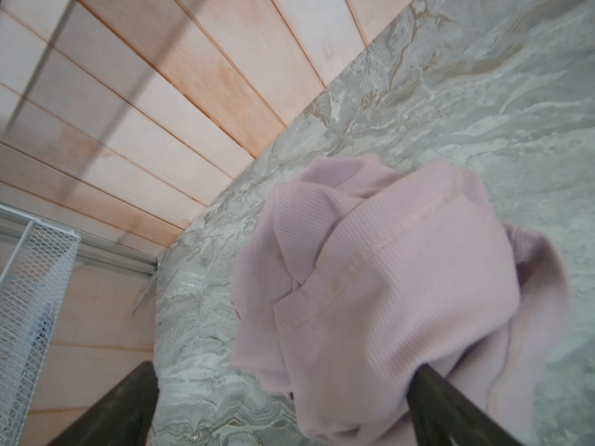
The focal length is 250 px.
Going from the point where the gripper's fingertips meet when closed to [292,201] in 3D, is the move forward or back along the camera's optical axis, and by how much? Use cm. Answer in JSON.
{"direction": "forward", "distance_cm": 2.2}

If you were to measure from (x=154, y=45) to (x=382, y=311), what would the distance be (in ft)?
1.081

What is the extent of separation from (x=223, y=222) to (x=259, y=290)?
0.201 m

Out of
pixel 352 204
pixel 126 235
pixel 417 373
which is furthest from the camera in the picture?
pixel 126 235

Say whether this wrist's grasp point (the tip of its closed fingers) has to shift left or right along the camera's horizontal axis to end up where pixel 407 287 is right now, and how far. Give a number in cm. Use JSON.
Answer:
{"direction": "right", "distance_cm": 4.9}

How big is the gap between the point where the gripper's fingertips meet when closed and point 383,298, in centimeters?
4.8

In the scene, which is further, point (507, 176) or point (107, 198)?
point (107, 198)

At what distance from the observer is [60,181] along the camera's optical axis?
32.4cm

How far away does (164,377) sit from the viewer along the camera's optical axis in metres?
0.299

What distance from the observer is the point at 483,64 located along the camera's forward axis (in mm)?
211

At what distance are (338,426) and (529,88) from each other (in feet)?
0.779

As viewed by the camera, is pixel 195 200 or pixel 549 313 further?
pixel 195 200

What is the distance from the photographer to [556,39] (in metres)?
0.188

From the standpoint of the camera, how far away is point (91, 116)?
288mm

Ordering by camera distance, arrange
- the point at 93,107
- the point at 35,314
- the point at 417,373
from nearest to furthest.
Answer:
the point at 417,373 → the point at 35,314 → the point at 93,107

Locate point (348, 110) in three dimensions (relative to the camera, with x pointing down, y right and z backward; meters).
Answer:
(-0.114, 0.054, -0.281)

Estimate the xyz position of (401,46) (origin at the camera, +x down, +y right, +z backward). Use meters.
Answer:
(-0.170, 0.106, -0.271)

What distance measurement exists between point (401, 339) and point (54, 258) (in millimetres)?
343

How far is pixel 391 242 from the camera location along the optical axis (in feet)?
0.330

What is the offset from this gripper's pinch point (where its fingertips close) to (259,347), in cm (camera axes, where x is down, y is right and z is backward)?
(2.9, -2.0, -8.0)

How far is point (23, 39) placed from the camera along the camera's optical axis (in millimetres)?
230

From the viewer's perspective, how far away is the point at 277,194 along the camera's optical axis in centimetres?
11.8

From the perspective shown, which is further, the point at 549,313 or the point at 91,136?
the point at 91,136

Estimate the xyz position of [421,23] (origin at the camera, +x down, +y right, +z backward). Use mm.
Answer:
(-187, 123, -266)

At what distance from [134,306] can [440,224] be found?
19.00 inches

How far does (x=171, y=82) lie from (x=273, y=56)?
0.126m

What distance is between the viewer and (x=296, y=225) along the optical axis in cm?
11.4
